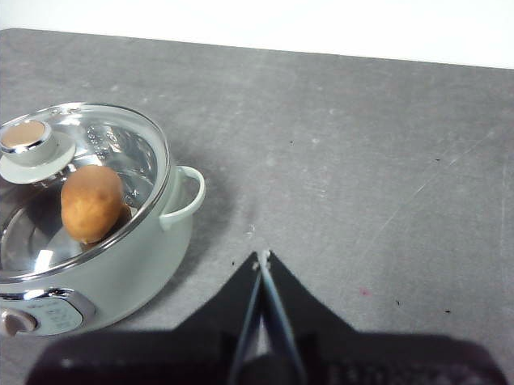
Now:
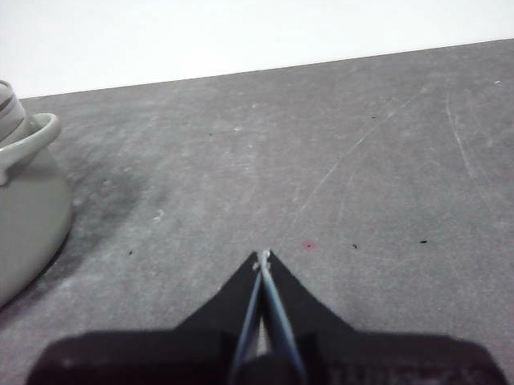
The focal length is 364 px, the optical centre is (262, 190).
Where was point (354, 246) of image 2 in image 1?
[397, 302]
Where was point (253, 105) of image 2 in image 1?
[331, 110]
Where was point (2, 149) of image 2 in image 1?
[176, 215]
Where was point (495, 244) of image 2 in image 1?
[497, 327]
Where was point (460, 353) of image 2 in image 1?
on the gripper
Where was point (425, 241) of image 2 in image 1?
[449, 311]
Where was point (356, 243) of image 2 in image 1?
[399, 299]
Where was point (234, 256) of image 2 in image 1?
[309, 287]
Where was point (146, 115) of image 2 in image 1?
[232, 97]
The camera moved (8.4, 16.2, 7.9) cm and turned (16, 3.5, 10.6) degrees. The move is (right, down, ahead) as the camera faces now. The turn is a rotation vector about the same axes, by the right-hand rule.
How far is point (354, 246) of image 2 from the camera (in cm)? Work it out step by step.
Same point in image 1: (397, 302)
Lens distortion: small
With the camera's turn undone = (397, 302) rotated by (-16, -3.5, -10.6) degrees = (417, 393)
Shift in y = 393 - 246 = 147 px
Pixels from centre = 393 - 190 = 203 px
Depth = (focal length * move down - pixels from centre * move ahead) / shift = (364 * 16.2 - 203 * 7.9) / 147 = (5896.8 - 1603.7) / 147 = 4293.1 / 147 = 29.2 cm
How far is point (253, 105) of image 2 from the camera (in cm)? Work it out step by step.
Same point in image 1: (331, 110)
Lens distortion: small
With the camera's turn undone = (331, 110) rotated by (-16, -3.5, -10.6) degrees = (301, 204)
Shift in y = 204 - 105 = 99 px
Pixels from centre = 204 - 190 = 14 px
Depth = (focal length * move down - pixels from centre * move ahead) / shift = (364 * 16.2 - 14 * 7.9) / 99 = (5896.8 - 110.6) / 99 = 5786.2 / 99 = 58.4 cm
